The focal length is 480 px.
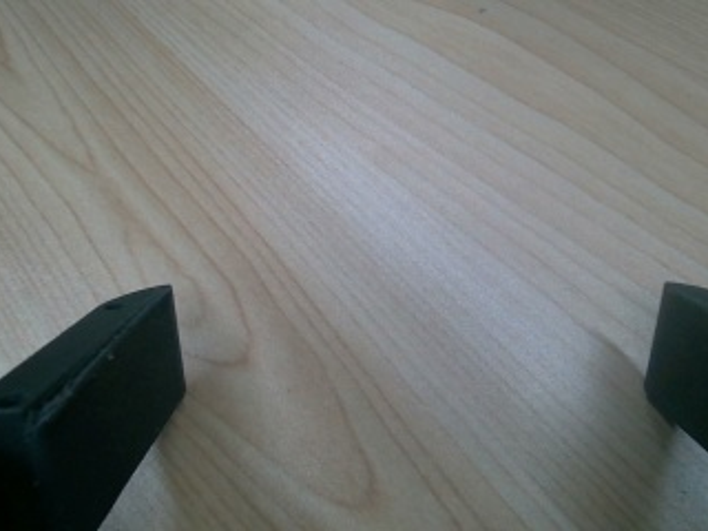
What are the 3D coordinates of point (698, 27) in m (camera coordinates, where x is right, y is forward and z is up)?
(0.140, 0.190, 0.097)

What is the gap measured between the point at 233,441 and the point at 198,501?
0.015 metres

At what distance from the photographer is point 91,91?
0.176 m

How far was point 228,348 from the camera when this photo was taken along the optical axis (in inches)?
5.11

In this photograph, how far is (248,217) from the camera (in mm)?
149

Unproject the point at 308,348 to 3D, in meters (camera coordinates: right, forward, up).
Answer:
(-0.012, 0.129, -0.022)

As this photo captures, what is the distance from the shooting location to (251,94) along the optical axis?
17.4cm

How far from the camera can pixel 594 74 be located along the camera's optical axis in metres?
0.177

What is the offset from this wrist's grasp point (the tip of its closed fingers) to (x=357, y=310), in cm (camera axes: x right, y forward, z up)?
(-1.1, 2.2, -0.6)

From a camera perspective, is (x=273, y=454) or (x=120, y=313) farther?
(x=273, y=454)

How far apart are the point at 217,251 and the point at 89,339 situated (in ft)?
0.242

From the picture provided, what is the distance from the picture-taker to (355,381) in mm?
125

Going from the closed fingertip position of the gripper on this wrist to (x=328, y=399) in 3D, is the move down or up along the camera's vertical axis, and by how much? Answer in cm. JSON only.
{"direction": "down", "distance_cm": 2.8}

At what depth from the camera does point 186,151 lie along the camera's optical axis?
162 mm

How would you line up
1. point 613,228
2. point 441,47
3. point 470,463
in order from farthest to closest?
point 441,47
point 613,228
point 470,463

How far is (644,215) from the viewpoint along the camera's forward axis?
147mm

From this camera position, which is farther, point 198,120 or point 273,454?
point 198,120

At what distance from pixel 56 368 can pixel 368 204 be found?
102 millimetres

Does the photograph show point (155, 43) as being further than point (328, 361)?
Yes

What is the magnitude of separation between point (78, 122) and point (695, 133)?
0.214 meters

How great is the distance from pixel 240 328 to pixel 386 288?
0.137 ft

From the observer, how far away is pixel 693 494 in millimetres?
110

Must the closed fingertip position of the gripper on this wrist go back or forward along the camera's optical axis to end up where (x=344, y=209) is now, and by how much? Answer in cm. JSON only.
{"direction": "forward", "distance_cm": 3.8}

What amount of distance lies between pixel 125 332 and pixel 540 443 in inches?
3.83

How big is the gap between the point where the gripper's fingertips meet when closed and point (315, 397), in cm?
3.6

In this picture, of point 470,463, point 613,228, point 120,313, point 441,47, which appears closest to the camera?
point 120,313

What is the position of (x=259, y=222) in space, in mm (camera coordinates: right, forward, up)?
(-29, 148, 13)
